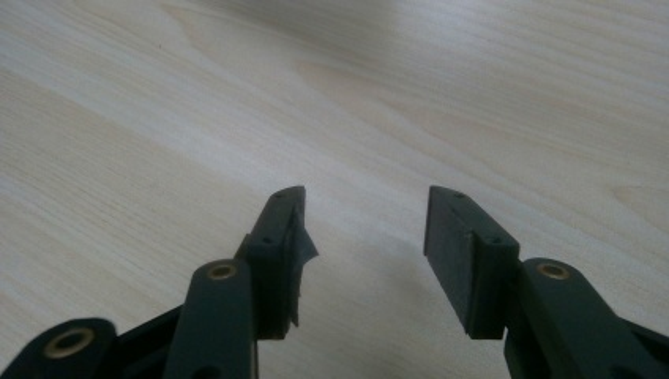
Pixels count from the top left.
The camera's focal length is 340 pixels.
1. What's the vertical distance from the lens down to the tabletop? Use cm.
14.0
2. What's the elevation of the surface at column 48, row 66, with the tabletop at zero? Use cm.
0.0
